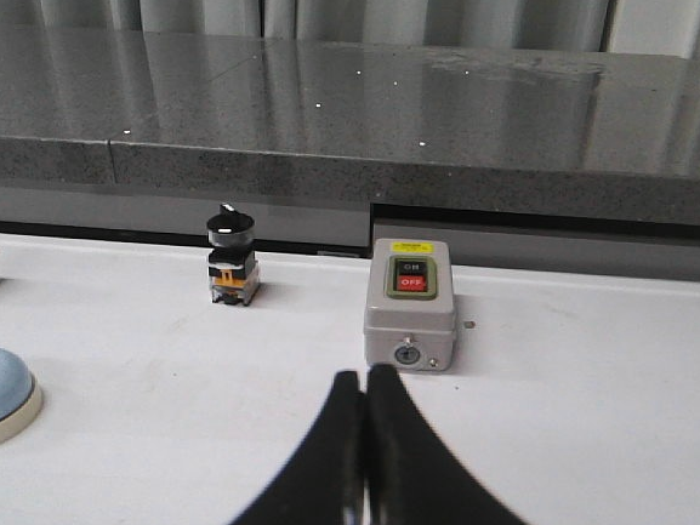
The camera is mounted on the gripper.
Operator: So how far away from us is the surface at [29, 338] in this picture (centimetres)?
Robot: The z-distance from the camera to the surface at [29, 338] is 41.6cm.
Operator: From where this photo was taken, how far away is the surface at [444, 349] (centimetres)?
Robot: In camera coordinates, the surface at [444, 349] has a depth of 36.8cm.
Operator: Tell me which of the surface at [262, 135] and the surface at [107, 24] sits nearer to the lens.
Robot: Of the surface at [107, 24] and the surface at [262, 135], the one nearer the lens is the surface at [262, 135].
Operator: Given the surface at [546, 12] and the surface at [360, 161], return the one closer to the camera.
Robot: Checking the surface at [546, 12] against the surface at [360, 161], the one with less depth is the surface at [360, 161].
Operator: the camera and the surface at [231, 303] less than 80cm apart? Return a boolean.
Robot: true
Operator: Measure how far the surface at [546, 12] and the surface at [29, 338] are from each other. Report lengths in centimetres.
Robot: The surface at [546, 12] and the surface at [29, 338] sit about 93.4cm from each other.
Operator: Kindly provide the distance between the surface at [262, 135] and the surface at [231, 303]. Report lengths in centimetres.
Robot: The Euclidean distance from the surface at [262, 135] to the surface at [231, 303] measures 16.0cm.
